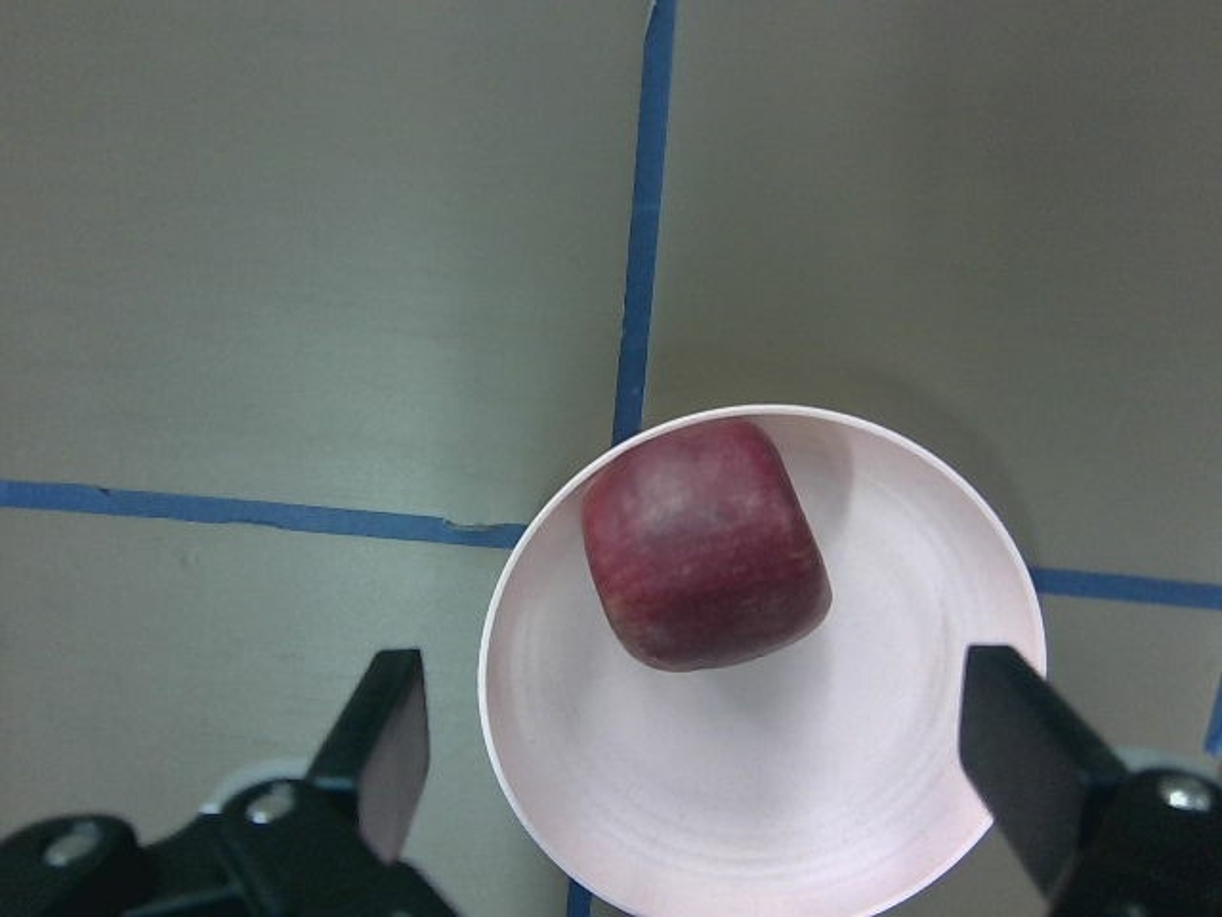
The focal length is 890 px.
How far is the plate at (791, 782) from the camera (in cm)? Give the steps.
Physical size ≈ 19.5 cm
Edges: (480, 661), (1045, 661)
Size in pixels = 1045 − 480 = 565 px
Depth = focal length × physical size ÷ size in pixels = 890 × 19.5 ÷ 565 = 30.7 cm
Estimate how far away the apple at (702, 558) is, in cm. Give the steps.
Physical size ≈ 7.1 cm
Edges: (654, 437), (743, 659)
Size in pixels = √((743 − 654)² + (659 − 437)²) = 239 px
Depth = focal length × physical size ÷ size in pixels = 890 × 7.1 ÷ 239 = 26.4 cm
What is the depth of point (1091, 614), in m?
0.337
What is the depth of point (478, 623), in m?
0.338
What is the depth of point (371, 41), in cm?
30.0
